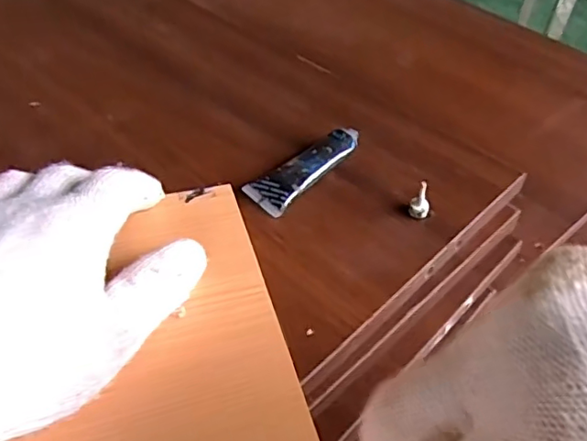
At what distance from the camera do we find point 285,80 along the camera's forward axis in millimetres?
475

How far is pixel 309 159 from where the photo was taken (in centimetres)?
38.0

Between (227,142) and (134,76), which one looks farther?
(134,76)

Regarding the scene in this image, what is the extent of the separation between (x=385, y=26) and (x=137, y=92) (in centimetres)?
60.0

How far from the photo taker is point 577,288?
0.145m

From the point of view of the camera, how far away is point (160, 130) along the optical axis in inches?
16.43

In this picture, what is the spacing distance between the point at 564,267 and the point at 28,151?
351mm

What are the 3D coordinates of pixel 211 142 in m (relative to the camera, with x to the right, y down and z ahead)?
(-0.057, -0.055, 0.413)

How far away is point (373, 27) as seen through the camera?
94.3 centimetres

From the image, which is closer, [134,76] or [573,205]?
[134,76]

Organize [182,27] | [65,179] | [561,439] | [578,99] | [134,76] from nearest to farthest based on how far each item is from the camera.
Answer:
1. [561,439]
2. [65,179]
3. [134,76]
4. [182,27]
5. [578,99]

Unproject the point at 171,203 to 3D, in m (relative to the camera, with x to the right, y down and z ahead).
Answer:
(-0.070, -0.010, 0.336)

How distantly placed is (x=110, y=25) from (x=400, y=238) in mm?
340

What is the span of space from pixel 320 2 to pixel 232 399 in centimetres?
89.6

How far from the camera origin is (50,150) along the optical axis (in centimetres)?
39.7

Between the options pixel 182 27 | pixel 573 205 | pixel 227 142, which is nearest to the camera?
pixel 227 142

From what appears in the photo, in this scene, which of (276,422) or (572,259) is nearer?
(572,259)

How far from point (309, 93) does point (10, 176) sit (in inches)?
9.56

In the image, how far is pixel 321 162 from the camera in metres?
0.380

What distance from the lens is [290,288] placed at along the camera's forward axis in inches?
12.60

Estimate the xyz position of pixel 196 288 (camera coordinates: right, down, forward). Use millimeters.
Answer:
(-48, 34, 292)

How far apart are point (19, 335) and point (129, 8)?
415 mm

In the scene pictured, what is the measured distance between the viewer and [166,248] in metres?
0.278
